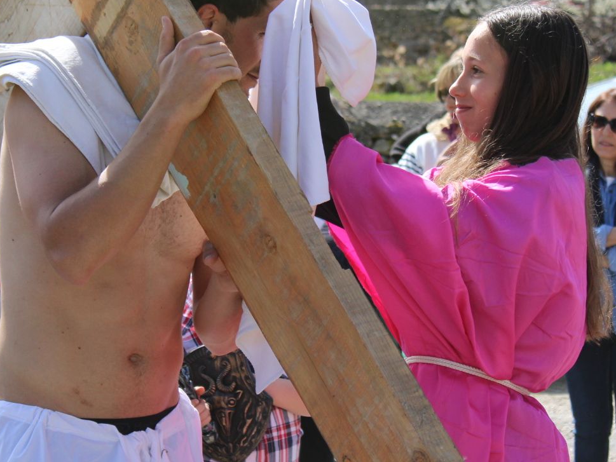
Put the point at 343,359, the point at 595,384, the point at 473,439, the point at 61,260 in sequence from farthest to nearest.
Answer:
the point at 595,384, the point at 473,439, the point at 61,260, the point at 343,359

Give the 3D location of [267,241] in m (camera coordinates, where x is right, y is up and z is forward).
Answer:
(-0.06, -0.01, 1.58)

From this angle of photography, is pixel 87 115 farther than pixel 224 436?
No

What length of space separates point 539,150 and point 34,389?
41.2 inches

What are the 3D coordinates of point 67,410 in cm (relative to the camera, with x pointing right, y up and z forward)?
(-42, -31, 200)

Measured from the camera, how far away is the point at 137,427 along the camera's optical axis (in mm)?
2059

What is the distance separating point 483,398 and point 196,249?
614mm

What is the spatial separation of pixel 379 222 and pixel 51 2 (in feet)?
2.20

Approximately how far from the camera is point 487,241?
2.06 m

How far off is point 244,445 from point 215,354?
58cm

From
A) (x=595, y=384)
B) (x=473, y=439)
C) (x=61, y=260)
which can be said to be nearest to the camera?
(x=61, y=260)

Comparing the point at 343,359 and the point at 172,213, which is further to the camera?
the point at 172,213

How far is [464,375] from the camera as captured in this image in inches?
84.8

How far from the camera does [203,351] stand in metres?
2.73

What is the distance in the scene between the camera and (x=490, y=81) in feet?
7.38

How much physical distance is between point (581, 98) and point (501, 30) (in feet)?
0.77

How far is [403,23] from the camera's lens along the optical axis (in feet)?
76.3

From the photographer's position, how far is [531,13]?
88.9 inches

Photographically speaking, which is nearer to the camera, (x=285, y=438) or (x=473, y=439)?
(x=473, y=439)

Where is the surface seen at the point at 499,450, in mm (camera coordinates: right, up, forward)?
(366, -420, 2134)

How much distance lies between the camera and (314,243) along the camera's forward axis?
1525mm

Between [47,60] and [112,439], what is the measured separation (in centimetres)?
66

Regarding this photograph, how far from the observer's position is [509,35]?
7.34ft
